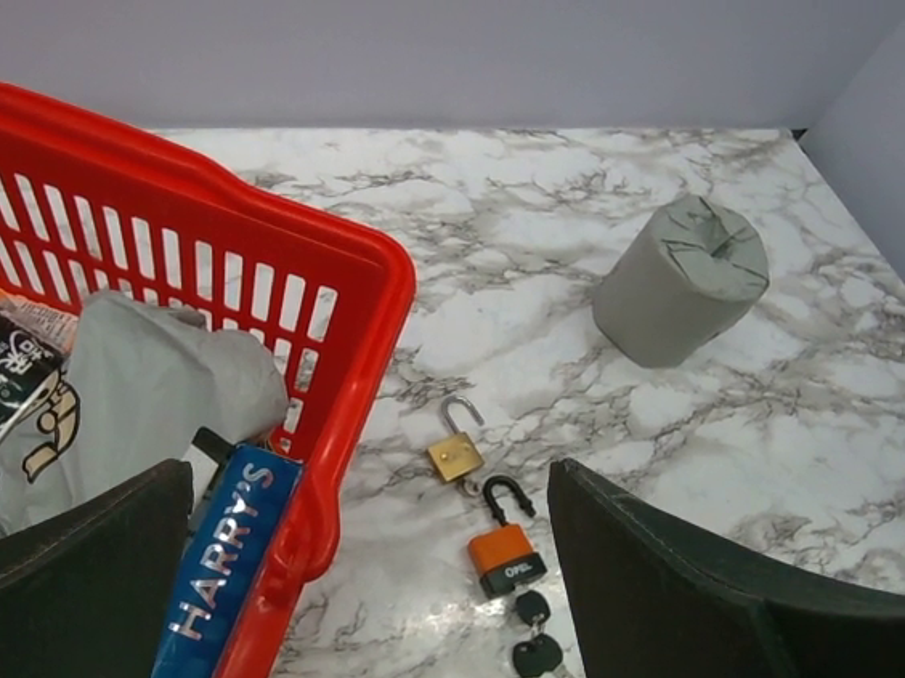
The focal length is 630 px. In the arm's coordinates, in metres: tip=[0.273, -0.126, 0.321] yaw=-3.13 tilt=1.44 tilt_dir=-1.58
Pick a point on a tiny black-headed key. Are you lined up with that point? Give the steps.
Tiny black-headed key: at (533, 649)
Where the gripper would land if it went straight down: (340, 556)
Error right in the picture ~ 0.157 m
Error up in the picture ~ 0.015 m (as if seen from straight overhead; perspective puts the point's pixel below the landing spot)
Picture right, in the arm's axes = (cos(yaw), sin(yaw)) = (cos(-3.13), sin(-3.13)) = (-1.000, -0.012)
Picture up, in the arm's axes = (-sin(yaw), cos(yaw)) = (0.012, -1.000)
Move = error right * picture right + error up * picture up = 0.157 * (-1.000, -0.012) + 0.015 * (0.012, -1.000) = (-0.157, -0.017) m
Goal = tip + move = (0.273, -0.126) + (-0.157, -0.017) = (0.116, -0.143) m
Length of the move = sqrt((-0.157)**2 + (-0.017)**2) = 0.158 m
Lined up (within 0.02 m)? 0.158 >= 0.02, so no
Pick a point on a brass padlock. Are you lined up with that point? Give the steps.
Brass padlock: at (454, 457)
Where the gripper would land if it went straight down: (340, 556)
Error right in the picture ~ 0.105 m
Error up in the picture ~ 0.154 m
Picture right, in the arm's axes = (cos(yaw), sin(yaw)) = (cos(-3.13), sin(-3.13)) = (-1.000, -0.012)
Picture up, in the arm's axes = (-sin(yaw), cos(yaw)) = (0.012, -1.000)
Move = error right * picture right + error up * picture up = 0.105 * (-1.000, -0.012) + 0.154 * (0.012, -1.000) = (-0.103, -0.155) m
Goal = tip + move = (0.273, -0.126) + (-0.103, -0.155) = (0.170, -0.281) m
Length of the move = sqrt((-0.103)**2 + (-0.155)**2) = 0.186 m
Lined up (within 0.02 m)? 0.186 >= 0.02, so no
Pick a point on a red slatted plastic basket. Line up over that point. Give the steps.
Red slatted plastic basket: at (360, 273)
Where the gripper would land if it went straight down: (340, 556)
Error right in the picture ~ 0.004 m
Error up in the picture ~ 0.132 m
Picture right, in the arm's axes = (cos(yaw), sin(yaw)) = (cos(-3.13), sin(-3.13)) = (-1.000, -0.012)
Picture up, in the arm's axes = (-sin(yaw), cos(yaw)) = (0.012, -1.000)
Move = error right * picture right + error up * picture up = 0.004 * (-1.000, -0.012) + 0.132 * (0.012, -1.000) = (-0.002, -0.132) m
Goal = tip + move = (0.273, -0.126) + (-0.002, -0.132) = (0.271, -0.258) m
Length of the move = sqrt((-0.002)**2 + (-0.132)**2) = 0.132 m
Lined up before the move (within 0.02 m)? 0.132 >= 0.02, so no
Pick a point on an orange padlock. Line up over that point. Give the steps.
Orange padlock: at (506, 558)
Where the gripper would land if it went straight down: (340, 556)
Error right in the picture ~ 0.136 m
Error up in the picture ~ 0.072 m
Picture right, in the arm's axes = (cos(yaw), sin(yaw)) = (cos(-3.13), sin(-3.13)) = (-1.000, -0.012)
Picture up, in the arm's axes = (-sin(yaw), cos(yaw)) = (0.012, -1.000)
Move = error right * picture right + error up * picture up = 0.136 * (-1.000, -0.012) + 0.072 * (0.012, -1.000) = (-0.135, -0.074) m
Goal = tip + move = (0.273, -0.126) + (-0.135, -0.074) = (0.138, -0.200) m
Length of the move = sqrt((-0.135)**2 + (-0.074)**2) = 0.154 m
Lined up before the move (within 0.02 m)? 0.154 >= 0.02, so no
